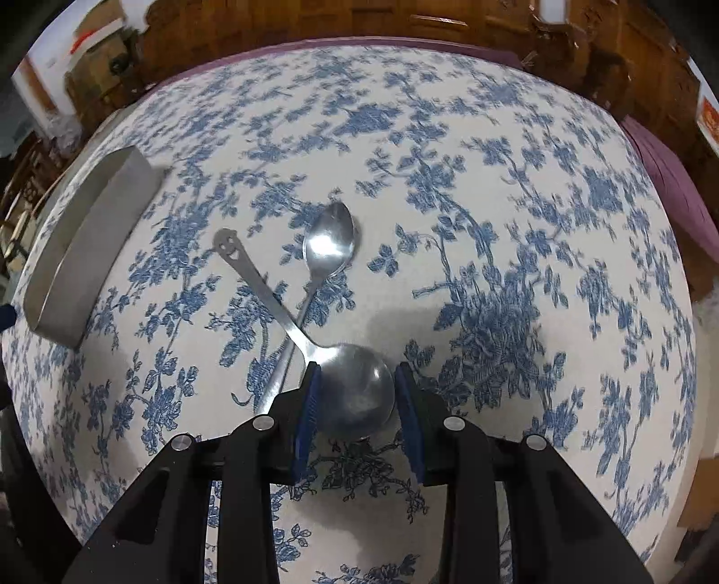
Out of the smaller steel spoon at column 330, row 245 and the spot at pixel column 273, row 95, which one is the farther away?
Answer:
The spot at pixel column 273, row 95
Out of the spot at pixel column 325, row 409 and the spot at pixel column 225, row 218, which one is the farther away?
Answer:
The spot at pixel column 225, row 218
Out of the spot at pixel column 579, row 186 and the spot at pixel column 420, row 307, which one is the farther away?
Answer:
The spot at pixel column 579, row 186
